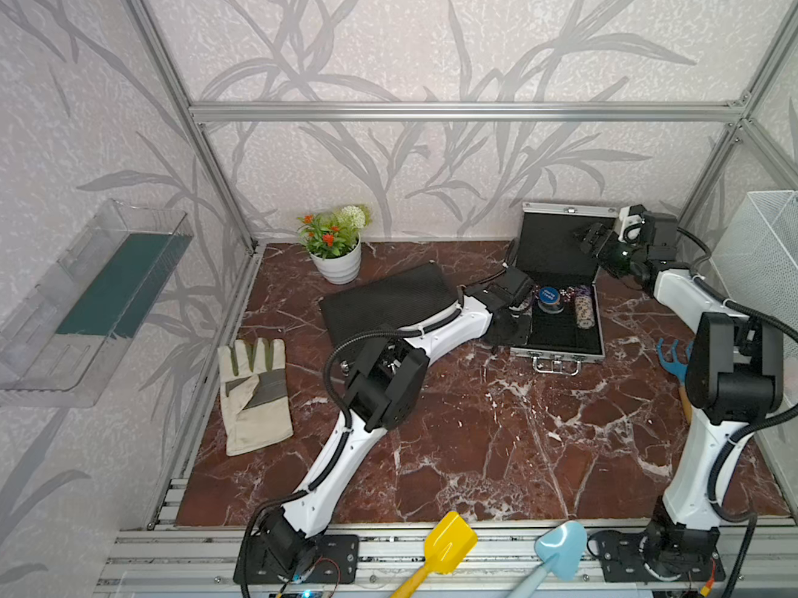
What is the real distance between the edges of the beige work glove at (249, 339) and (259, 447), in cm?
24.6
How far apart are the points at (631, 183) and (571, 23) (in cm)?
44.5
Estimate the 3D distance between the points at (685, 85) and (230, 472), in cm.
120.4
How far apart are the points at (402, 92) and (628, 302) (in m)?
0.729
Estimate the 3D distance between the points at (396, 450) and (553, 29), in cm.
87.2
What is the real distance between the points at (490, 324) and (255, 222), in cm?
78.7
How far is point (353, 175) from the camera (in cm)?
111.1
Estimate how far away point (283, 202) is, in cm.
117.2
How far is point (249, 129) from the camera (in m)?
1.008
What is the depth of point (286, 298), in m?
1.116
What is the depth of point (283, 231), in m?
1.243
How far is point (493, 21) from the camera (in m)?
0.846
